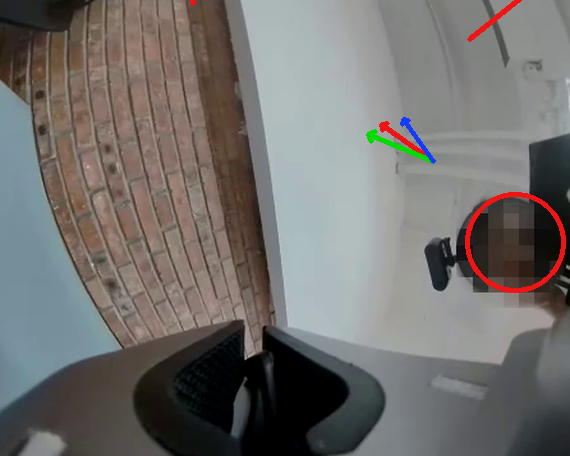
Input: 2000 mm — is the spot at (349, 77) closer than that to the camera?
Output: Yes.
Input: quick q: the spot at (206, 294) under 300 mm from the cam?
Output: No.
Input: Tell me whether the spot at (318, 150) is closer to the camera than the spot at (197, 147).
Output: No.
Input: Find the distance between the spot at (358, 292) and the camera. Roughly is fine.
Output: About 1353 mm.
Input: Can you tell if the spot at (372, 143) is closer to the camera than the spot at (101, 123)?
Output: No.
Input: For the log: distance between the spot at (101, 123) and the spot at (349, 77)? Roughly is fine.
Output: Roughly 1114 mm in a straight line.
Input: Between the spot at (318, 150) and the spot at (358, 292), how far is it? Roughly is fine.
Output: My estimate is 1045 mm.
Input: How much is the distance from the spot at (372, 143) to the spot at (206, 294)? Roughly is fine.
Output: approx 1239 mm
